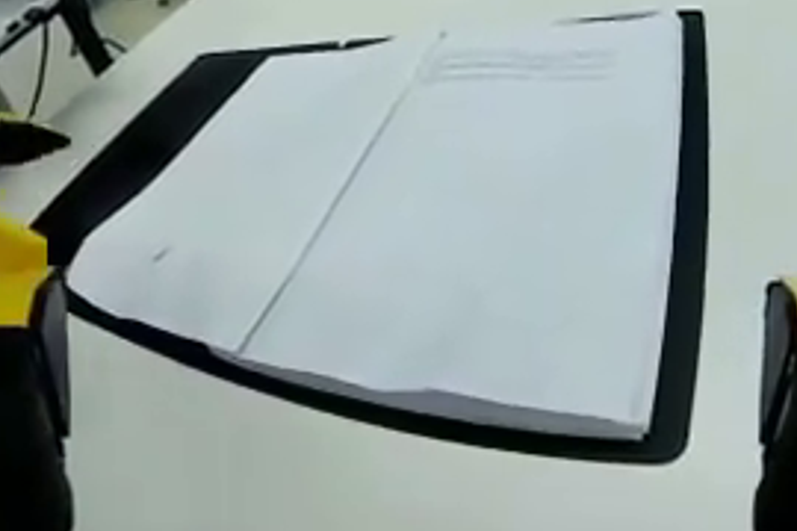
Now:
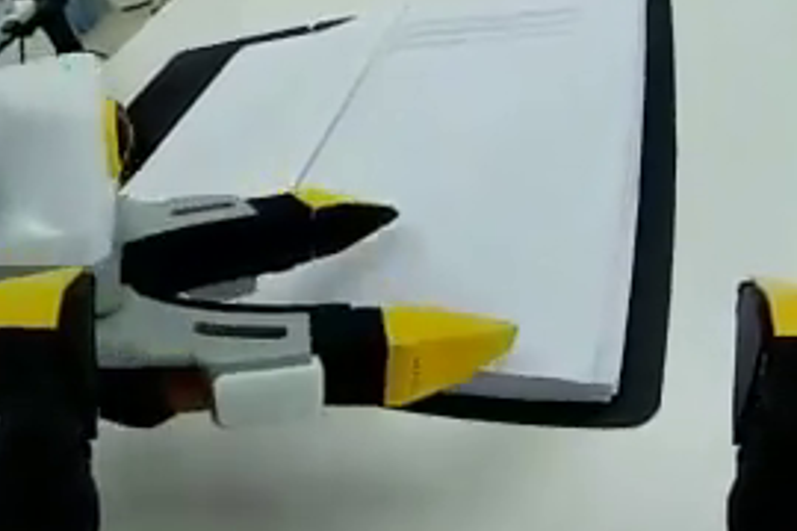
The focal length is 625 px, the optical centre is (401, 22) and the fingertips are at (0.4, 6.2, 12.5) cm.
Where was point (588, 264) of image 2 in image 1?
[623, 309]
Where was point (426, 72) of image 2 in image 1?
[464, 104]
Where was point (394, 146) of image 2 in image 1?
[431, 174]
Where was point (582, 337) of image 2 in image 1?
[617, 380]
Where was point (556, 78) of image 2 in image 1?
[592, 122]
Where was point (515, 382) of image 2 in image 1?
[548, 417]
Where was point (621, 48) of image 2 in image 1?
[657, 99]
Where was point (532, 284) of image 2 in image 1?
[569, 325]
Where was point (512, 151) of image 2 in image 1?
[550, 192]
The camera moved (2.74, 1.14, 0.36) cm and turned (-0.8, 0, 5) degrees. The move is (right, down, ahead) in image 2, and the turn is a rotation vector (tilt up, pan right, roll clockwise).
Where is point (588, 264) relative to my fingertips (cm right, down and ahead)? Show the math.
In image 1: (623, 309)
Lens distortion: too large to triangulate
Depth ≈ 22.0 cm
Right of the camera ≈ 7.2 cm
Down from the camera ≈ 9.3 cm
Offset = (right, down, depth) − fingertips = (7.2, 9.3, 22.0) − (0.4, 6.2, 12.5) = (6.8, 3.1, 9.5) cm
Is that point where the fingertips would close? no
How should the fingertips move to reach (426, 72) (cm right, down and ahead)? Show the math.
In image 1: (464, 104)
Lens distortion: small
Corrected for the turn = (464, 104) rotated by (0.8, 0, -5) degrees = (470, 89)
Shift in x = 470 − 426 = 44 px
Pixels from centre = 470 − 401 = 69 px
Depth = (focal length × move right − pixels from centre × move ahead) / shift = (625 × 2.74 − 69 × 0.36) / 44 = (1712.5 − 24.84) / 44 = 1687.66 / 44 = 38.4 cm
Right of the camera = (x − centre x) × depth / focal length = (426 − 401) × 38.4 / 625 = 1.5 cm
Down from the camera = (y − centre y) × depth / focal length = (72 − 22) × 38.4 / 625 = 3.1 cm
Offset = (right, down, depth) − fingertips = (1.5, 3.1, 38.4) − (0.4, 6.2, 12.5) = (1.1, -3.1, 25.9) cm
Is that point where the fingertips would close? no
